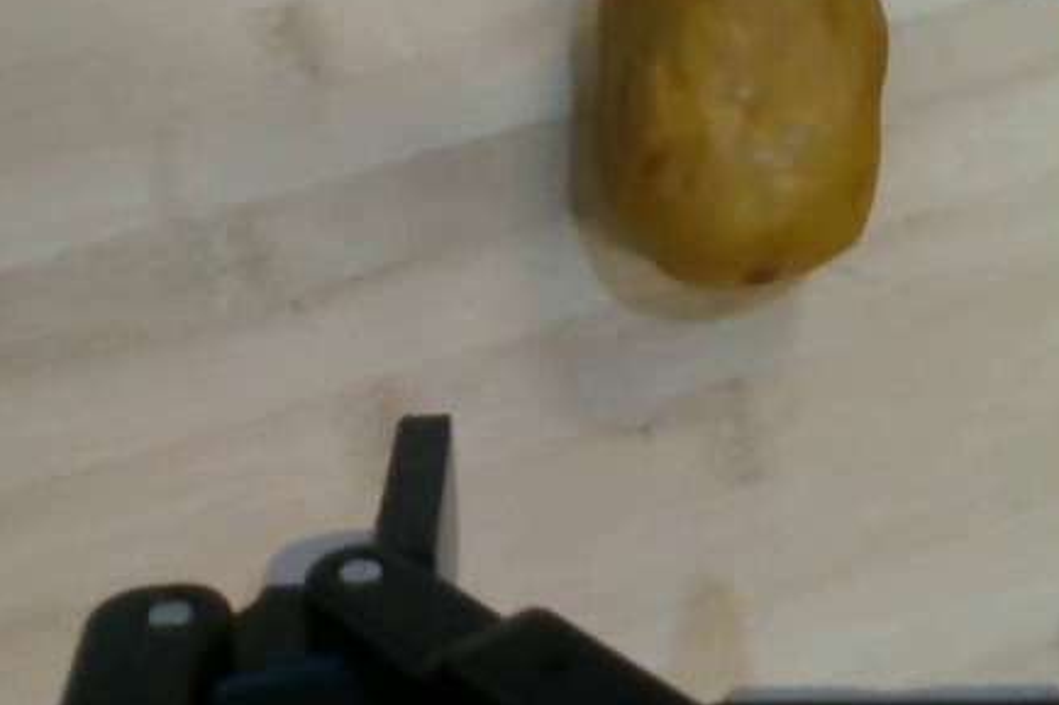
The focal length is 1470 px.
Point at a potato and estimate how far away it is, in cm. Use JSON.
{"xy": [738, 89], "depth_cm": 30.2}
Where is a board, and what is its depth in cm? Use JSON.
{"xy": [89, 157], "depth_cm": 34.1}
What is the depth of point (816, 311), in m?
0.344
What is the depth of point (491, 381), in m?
0.331
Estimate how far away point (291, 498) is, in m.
0.318
